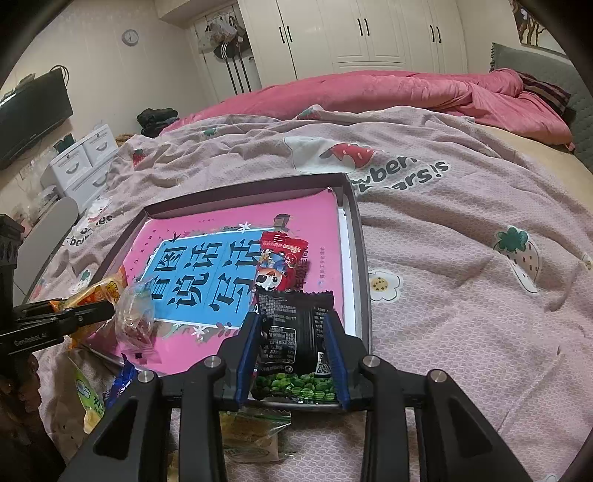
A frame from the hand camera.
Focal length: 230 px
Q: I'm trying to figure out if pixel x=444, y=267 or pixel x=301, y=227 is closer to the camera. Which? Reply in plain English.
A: For pixel x=444, y=267 versus pixel x=301, y=227, closer to the camera is pixel x=444, y=267.
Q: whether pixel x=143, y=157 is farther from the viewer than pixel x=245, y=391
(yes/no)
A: yes
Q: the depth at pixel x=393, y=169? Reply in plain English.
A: The distance between the lens and pixel x=393, y=169 is 240 mm.
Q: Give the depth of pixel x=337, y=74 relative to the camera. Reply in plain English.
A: Measured from the camera, pixel x=337, y=74 is 933 mm away.
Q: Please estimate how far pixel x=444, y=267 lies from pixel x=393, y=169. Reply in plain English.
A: Measured point to point, pixel x=444, y=267 and pixel x=393, y=169 are 142 mm apart.
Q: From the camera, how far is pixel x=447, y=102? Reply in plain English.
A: The distance between the lens and pixel x=447, y=102 is 485 mm.
